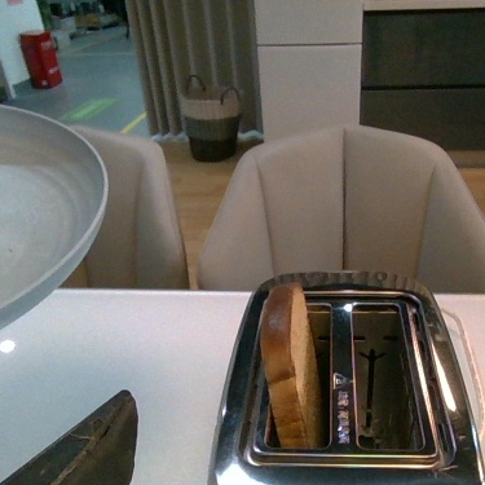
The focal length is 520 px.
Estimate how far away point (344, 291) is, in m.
0.424
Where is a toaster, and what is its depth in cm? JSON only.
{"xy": [345, 471], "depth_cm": 27.8}
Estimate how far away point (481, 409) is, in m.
0.579
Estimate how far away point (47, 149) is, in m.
0.290
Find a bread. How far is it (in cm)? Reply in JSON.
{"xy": [286, 367], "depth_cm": 31.0}
